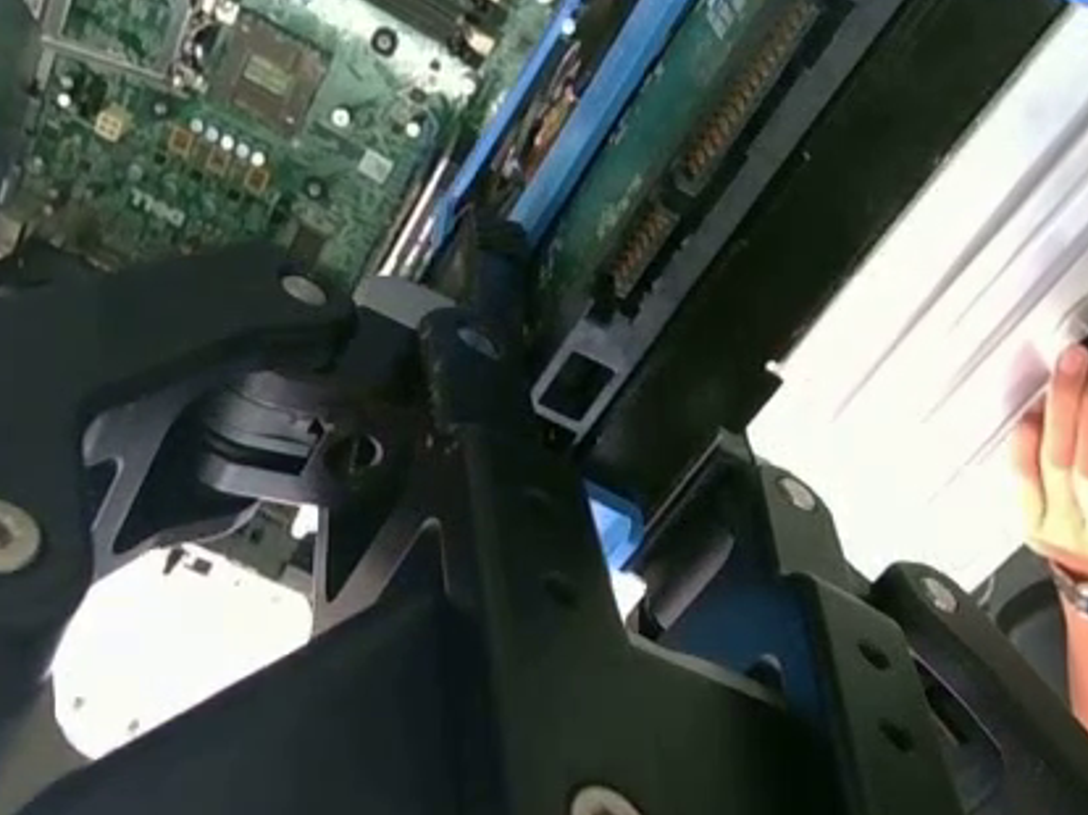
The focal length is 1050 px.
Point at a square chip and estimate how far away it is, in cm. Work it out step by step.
Pixel: (269, 77)
Endpoints: (224, 51), (314, 96)
Apparent span = sqrt((314 - 224)^2 + (96 - 51)^2) = 101 px
Real span: about 4.1 cm
Depth = focal length * real span / apparent span = 1050 * 4.1 / 101 = 42.6 cm
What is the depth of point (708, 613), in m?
0.119
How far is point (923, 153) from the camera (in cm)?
11.5
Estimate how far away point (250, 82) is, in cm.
44.7
